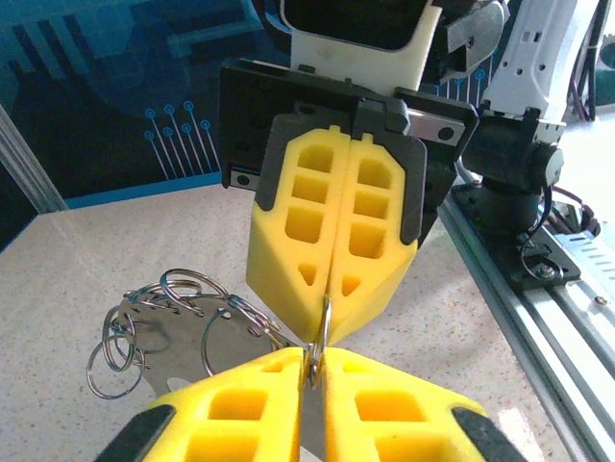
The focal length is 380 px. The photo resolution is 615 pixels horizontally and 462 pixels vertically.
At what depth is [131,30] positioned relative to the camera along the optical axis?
1.958 ft

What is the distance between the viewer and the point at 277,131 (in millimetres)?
120

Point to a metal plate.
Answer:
[163, 332]

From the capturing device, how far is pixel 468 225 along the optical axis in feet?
1.531

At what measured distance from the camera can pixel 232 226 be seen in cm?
56.6

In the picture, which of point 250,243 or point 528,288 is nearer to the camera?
point 250,243

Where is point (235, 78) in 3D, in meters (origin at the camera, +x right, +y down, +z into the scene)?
(-0.026, -0.054, 0.134)

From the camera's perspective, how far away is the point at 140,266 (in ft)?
1.725

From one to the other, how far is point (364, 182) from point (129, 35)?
64.3 centimetres

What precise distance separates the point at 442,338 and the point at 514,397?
0.074 m

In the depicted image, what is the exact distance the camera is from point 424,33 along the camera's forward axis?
120 mm

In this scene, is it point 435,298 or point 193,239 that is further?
point 193,239

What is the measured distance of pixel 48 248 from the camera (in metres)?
0.610

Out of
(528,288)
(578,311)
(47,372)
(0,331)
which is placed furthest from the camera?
(0,331)

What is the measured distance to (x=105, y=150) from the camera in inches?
28.18

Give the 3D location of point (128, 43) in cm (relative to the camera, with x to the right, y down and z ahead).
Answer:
(-29.4, -30.6, 60.9)

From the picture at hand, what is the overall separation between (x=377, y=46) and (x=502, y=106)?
0.290 metres

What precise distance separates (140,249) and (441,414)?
1.861 ft
